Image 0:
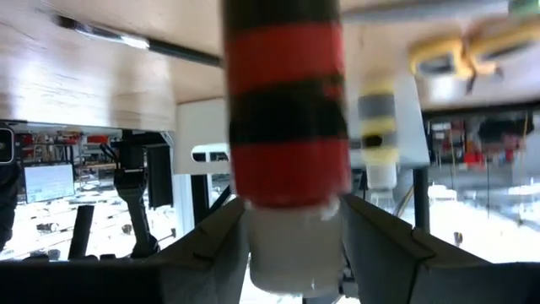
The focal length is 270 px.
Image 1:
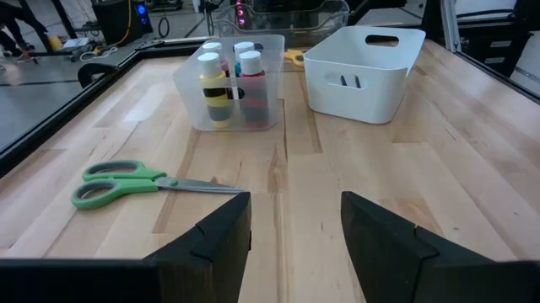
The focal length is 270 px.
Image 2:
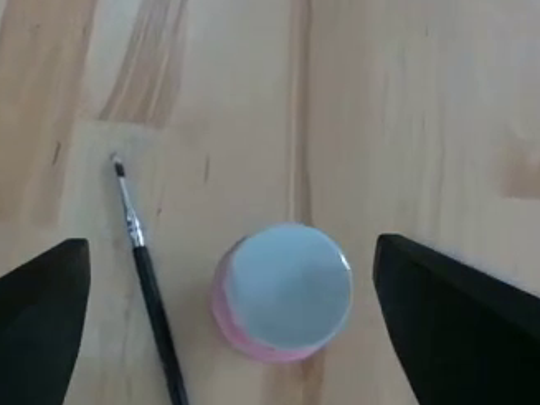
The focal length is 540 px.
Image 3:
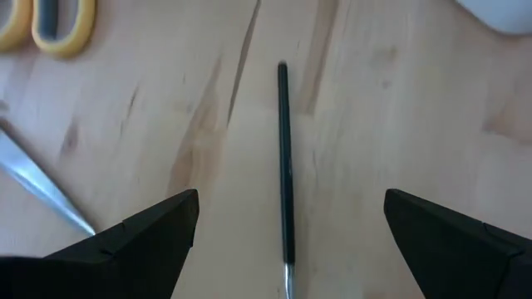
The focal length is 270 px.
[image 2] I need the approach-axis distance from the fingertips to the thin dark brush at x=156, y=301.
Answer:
~8.3 centimetres
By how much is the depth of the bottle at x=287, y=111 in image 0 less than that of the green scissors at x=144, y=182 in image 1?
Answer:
22.5 centimetres
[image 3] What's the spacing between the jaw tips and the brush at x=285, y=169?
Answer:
~3.8 centimetres
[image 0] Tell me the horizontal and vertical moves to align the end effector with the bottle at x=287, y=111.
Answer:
0.6 centimetres to the left / 4.0 centimetres up
